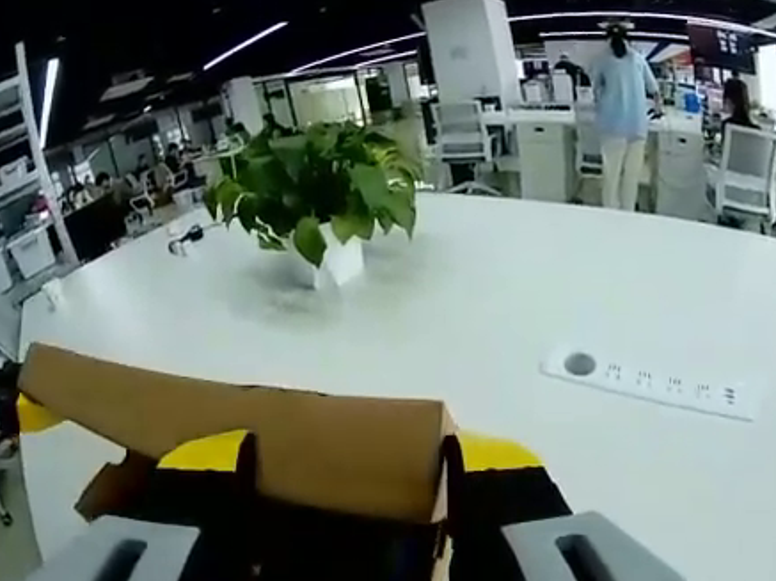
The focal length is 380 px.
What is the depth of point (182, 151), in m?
5.748
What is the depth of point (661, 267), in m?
0.485
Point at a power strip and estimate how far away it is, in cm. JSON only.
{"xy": [649, 381], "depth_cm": 31.1}
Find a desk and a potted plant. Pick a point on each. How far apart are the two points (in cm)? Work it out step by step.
Desk: at (526, 295), depth ≈ 52.6 cm
Potted plant: at (311, 199), depth ≈ 57.0 cm
Gap across the image ≈ 36.0 cm
Depth gap = 57.0 - 52.6 = 4.4 cm
Total distance = sqrt(gap across the image^2 + depth gap^2) = sqrt(36.0^2 + 4.4^2) = 36.3 cm
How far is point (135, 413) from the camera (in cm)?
14.7
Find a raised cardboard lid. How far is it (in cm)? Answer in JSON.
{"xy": [332, 453], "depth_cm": 10.5}
